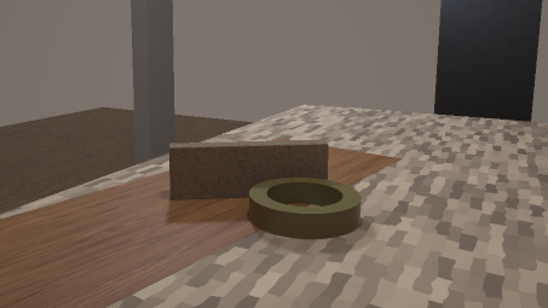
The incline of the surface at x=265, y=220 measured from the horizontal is 90°.
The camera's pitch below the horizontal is 14°.
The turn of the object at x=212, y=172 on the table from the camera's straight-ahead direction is 79°.
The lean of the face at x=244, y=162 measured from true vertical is 0°.
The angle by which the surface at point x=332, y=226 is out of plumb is 0°.
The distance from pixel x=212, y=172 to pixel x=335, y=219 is 6 inches.
